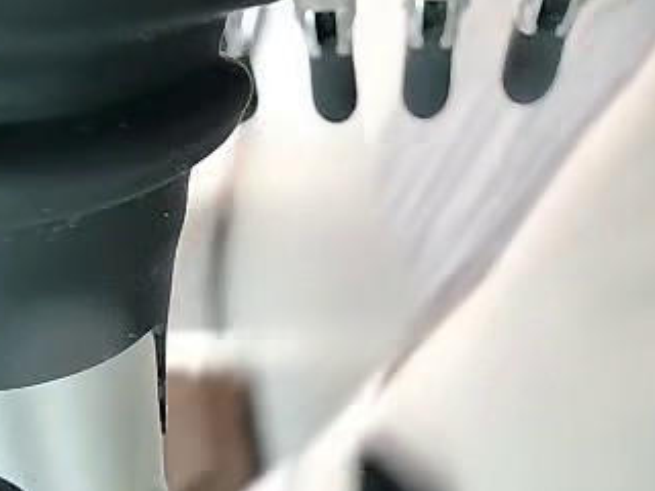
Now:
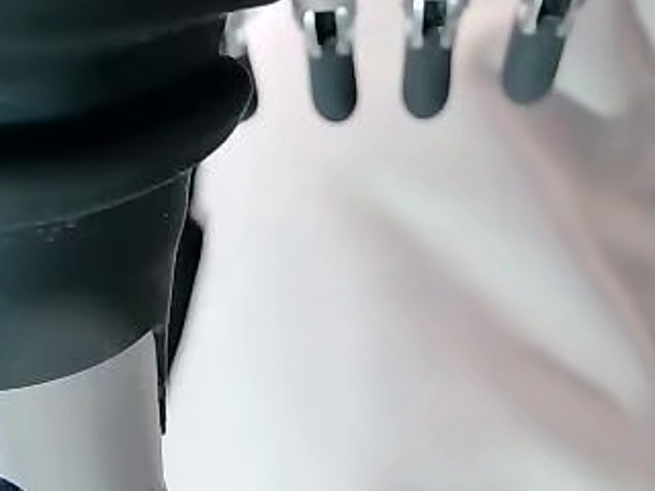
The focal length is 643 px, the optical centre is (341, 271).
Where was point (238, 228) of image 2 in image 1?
out of view
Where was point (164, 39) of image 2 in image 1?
on the gripper
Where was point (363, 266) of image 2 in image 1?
out of view
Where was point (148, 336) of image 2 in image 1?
on the gripper
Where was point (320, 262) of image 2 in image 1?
out of view
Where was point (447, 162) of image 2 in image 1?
out of view
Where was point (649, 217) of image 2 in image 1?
out of view
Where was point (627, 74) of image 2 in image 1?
out of view
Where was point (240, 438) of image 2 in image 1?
out of view
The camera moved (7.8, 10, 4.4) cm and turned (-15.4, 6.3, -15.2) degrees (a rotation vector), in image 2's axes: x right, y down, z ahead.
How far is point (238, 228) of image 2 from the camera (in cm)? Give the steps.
In image 1: out of view, so can't triangulate
Depth ≈ 32.9 cm
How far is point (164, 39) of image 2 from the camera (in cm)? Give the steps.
In image 1: it moves with the camera, so can't triangulate
Depth ≈ 5.7 cm
